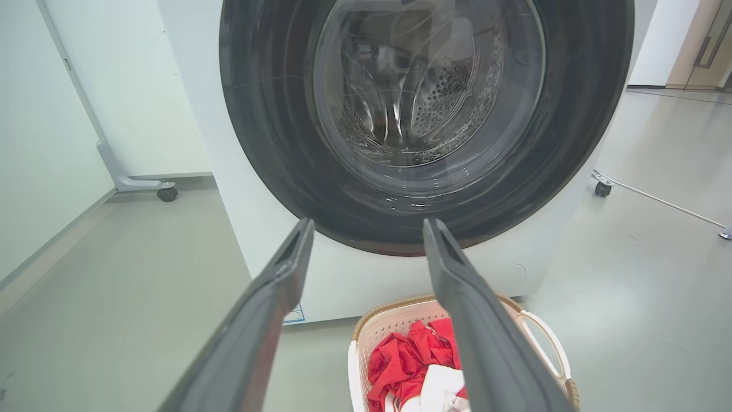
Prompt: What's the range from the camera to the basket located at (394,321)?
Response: around 0.486 m

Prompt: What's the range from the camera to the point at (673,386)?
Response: around 0.529 m

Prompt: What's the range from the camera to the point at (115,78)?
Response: around 0.843 m

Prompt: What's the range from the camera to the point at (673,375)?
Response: around 0.548 m

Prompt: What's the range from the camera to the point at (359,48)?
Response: around 0.326 m

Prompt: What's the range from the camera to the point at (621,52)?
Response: around 0.322 m

